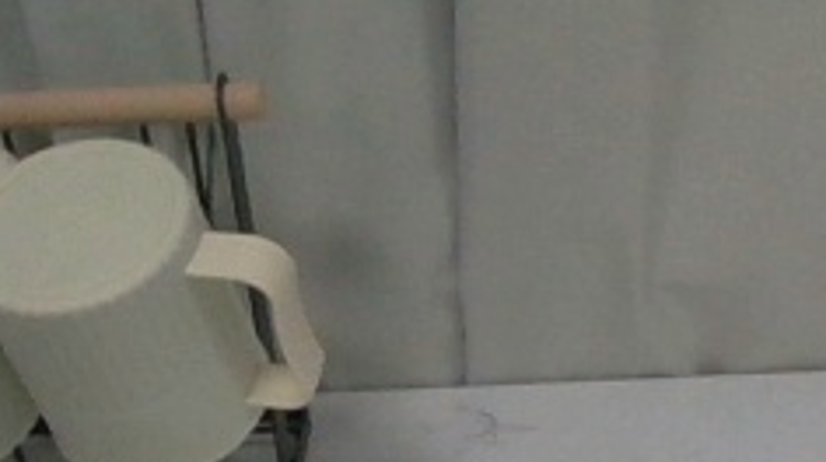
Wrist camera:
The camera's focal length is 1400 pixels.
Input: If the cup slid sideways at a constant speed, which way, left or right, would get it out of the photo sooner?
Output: left
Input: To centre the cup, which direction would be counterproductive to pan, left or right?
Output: right
